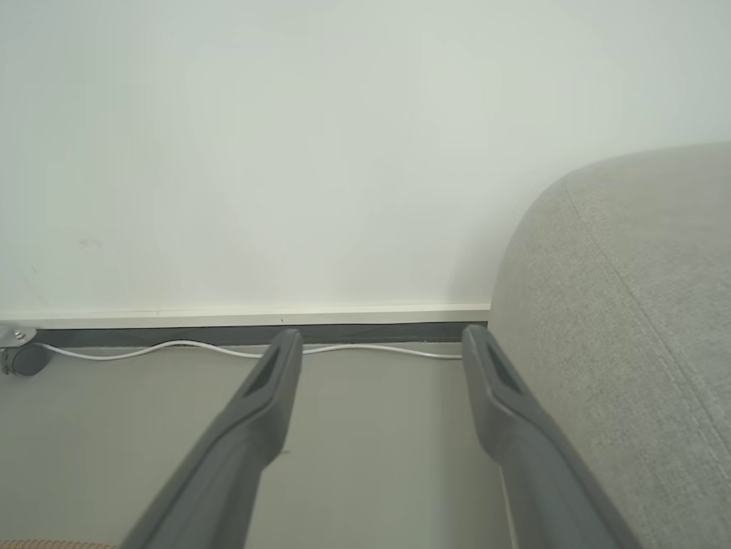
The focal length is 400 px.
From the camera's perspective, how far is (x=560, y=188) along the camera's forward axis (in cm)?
32.0

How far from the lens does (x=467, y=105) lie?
0.443 metres

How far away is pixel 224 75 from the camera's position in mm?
447

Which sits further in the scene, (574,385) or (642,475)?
(574,385)

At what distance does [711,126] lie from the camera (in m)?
0.427

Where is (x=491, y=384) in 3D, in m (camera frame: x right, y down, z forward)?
(0.027, 0.024, 0.085)

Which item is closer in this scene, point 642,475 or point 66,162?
point 642,475

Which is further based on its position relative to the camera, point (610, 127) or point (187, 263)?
point (187, 263)

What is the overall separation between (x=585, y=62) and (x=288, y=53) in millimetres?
303

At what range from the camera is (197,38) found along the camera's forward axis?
0.429m

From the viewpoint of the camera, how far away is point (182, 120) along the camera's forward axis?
48.3cm

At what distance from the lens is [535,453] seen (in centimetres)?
6.8

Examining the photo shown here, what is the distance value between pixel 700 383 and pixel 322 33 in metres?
0.428

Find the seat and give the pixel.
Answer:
(708,346)

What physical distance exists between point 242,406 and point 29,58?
0.575m

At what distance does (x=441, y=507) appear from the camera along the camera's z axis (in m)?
0.435

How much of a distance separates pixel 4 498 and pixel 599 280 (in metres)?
0.740

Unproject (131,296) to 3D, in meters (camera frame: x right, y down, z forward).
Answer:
(-0.389, 0.037, 0.669)
